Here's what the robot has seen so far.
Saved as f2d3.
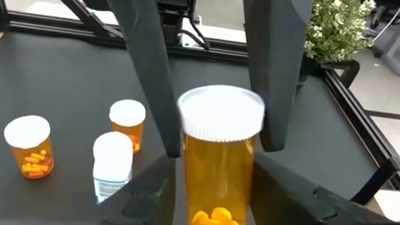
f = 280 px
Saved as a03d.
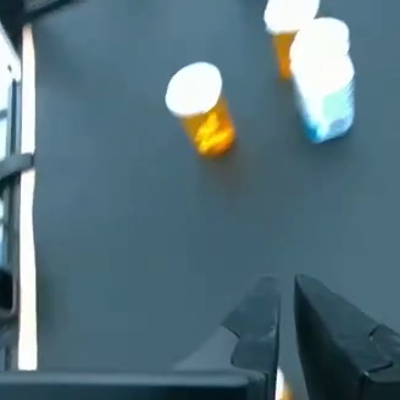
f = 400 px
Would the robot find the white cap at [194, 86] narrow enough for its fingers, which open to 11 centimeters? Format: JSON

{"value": true}

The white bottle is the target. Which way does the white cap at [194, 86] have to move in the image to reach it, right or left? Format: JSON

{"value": "right"}

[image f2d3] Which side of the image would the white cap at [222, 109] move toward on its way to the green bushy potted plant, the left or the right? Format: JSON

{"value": "right"}

